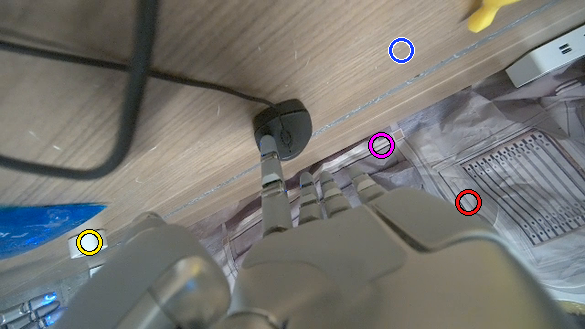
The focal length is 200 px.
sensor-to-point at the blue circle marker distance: 7.3 inches.
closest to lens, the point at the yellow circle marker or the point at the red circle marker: The point at the yellow circle marker.
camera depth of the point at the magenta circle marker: 21.2 inches.
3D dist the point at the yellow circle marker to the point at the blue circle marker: 18.3 inches.
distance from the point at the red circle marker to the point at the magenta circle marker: 8.4 inches.
